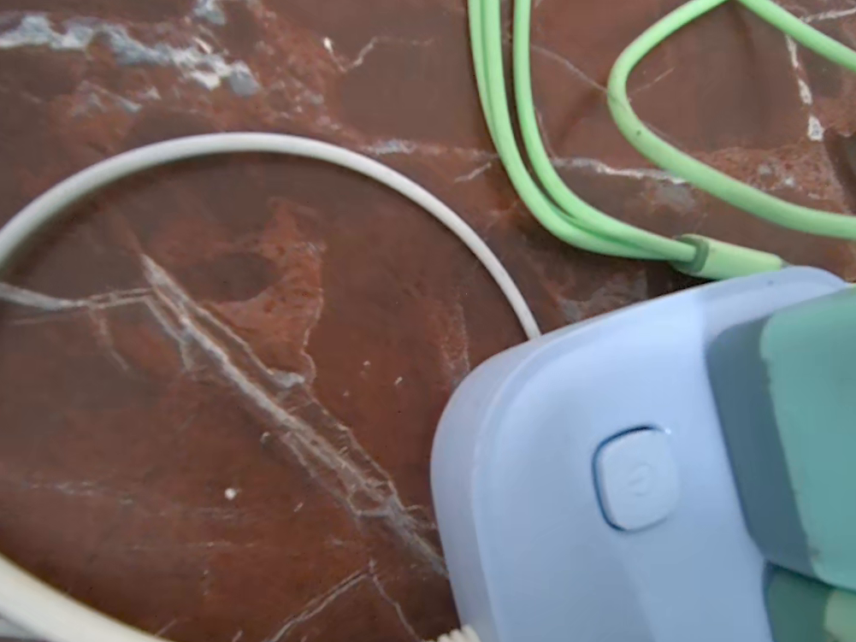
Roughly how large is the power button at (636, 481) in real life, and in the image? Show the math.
Real size ≈ 1.5 cm
Opposite edges: (624, 433), (648, 526)
Size in pixels = √((648 − 624)² + (526 − 433)²) = 96 px
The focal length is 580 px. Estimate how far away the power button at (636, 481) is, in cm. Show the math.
Distance from the camera = focal length × real size / size in pixels = 580 × 1.5 / 96 = 9.1 cm
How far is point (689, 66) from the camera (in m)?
0.14
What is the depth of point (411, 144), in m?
0.12
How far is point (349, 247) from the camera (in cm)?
11.6
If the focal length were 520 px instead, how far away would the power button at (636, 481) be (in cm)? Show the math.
Distance from the camera = focal length × real size / size in pixels = 520 × 1.5 / 96 = 8.1 cm
